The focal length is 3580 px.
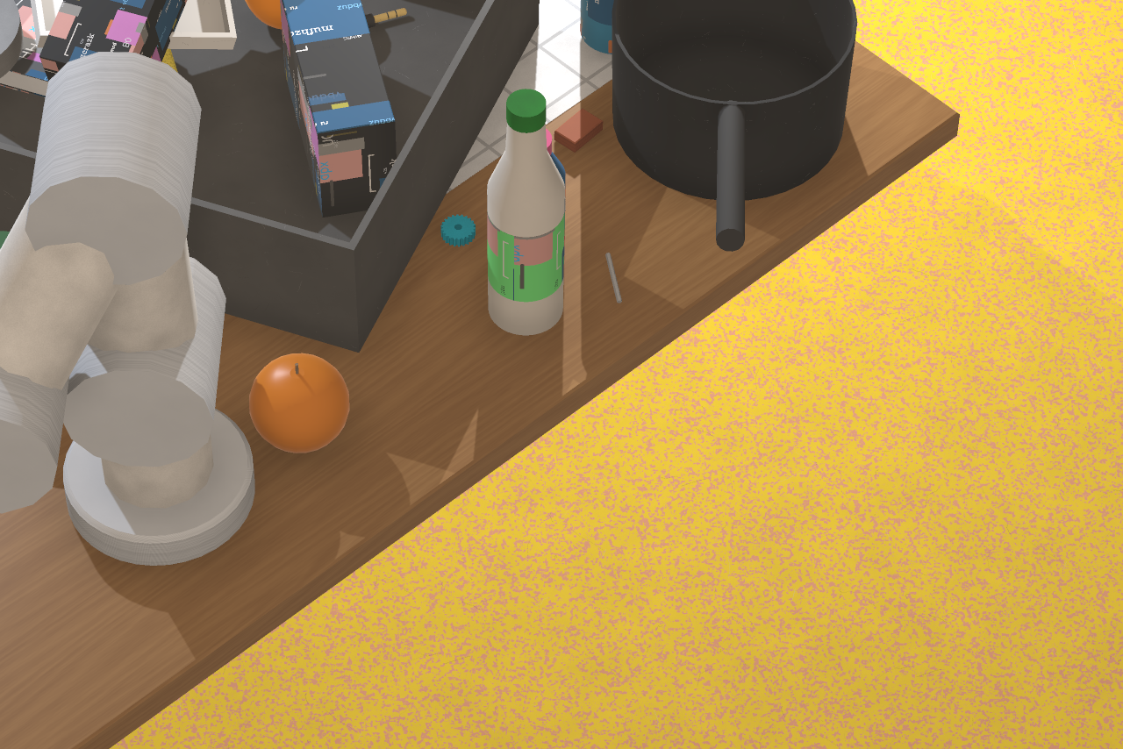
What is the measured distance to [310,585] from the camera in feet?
8.814

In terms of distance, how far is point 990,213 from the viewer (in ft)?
12.850

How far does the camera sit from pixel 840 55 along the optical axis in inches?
117.27

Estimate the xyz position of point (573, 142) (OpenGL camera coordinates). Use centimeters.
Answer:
(1.0, 19.2, -296.5)

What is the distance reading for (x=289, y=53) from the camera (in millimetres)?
2960

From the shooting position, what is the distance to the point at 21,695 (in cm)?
261.1

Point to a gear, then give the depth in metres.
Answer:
(458, 230), 2.903 metres

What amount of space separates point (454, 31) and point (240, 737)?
787mm

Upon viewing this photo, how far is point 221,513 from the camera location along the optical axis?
2679mm

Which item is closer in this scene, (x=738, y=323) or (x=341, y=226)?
(x=341, y=226)

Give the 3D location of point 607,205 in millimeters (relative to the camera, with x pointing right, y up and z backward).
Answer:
(38, 138, -2934)

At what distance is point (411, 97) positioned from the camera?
3008 millimetres

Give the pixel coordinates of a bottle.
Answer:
(525,224)

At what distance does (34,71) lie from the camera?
9.584ft

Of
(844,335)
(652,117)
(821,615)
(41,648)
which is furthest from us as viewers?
(844,335)

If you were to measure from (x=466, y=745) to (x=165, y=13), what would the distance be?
0.882m

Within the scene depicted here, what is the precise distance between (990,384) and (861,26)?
548 millimetres

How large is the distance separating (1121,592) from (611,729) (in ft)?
1.770

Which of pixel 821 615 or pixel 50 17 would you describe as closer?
pixel 50 17
